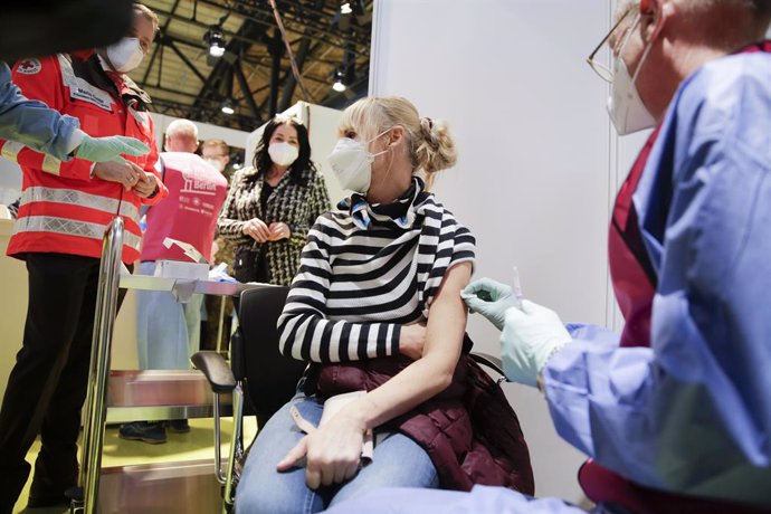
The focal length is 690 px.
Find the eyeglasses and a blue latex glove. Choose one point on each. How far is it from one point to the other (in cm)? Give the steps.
Eyeglasses: pixel (599, 65), depth ≈ 99.2 cm
Blue latex glove: pixel (530, 341), depth ≈ 83.5 cm
Offset in the image plane ≈ 39.9 cm
Depth offset = 99.2 − 83.5 = 15.7 cm
Total distance = √(offset in the image plane² + depth offset²) = √(39.9² + 15.7²) = 42.9 cm
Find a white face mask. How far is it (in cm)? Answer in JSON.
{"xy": [628, 95], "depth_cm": 89.5}
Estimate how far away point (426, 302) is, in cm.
119.2
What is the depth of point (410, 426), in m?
1.034
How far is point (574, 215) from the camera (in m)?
1.473
